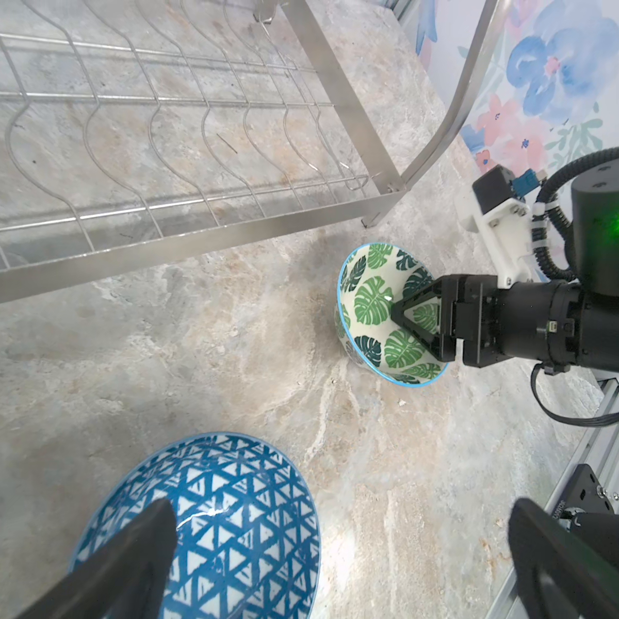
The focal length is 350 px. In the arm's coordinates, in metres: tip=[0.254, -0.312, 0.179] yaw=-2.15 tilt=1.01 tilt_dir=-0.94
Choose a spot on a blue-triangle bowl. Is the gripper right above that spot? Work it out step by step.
Blue-triangle bowl: pixel (234, 509)
Spot straight below the gripper: (218, 507)
Offset right in the image ≈ 0.011 m
Offset up in the image ≈ -0.001 m
Image right, in the arm's axes = (cos(yaw), sin(yaw)) = (cos(-2.15), sin(-2.15)) = (-0.547, -0.837)
Image up, in the arm's axes = (-sin(yaw), cos(yaw)) = (0.837, -0.547)
Move = offset right * image right + offset up * image up = 0.011 * (-0.547, -0.837) + (-0.001) * (0.837, -0.547) = (-0.007, -0.009) m
New position = tip + move = (0.254, -0.312) + (-0.007, -0.009) = (0.247, -0.321) m
Length of the move = sqrt((-0.007)^2 + (-0.009)^2) = 0.011 m
Lined up (within 0.02 m)? 0.011 < 0.02, so yes
